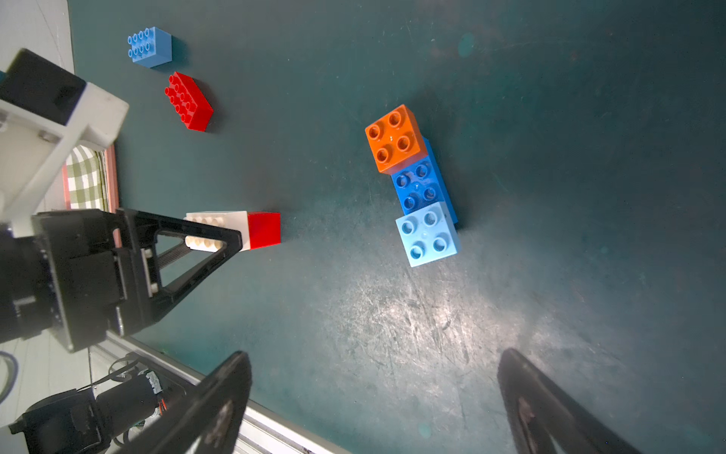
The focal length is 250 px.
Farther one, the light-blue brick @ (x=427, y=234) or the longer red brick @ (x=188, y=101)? longer red brick
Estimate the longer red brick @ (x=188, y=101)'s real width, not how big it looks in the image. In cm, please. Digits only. 3.9
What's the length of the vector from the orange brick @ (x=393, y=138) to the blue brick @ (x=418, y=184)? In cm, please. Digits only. 3.6
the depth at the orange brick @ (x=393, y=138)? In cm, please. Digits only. 17.1
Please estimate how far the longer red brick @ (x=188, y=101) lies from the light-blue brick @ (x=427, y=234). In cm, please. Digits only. 32.9
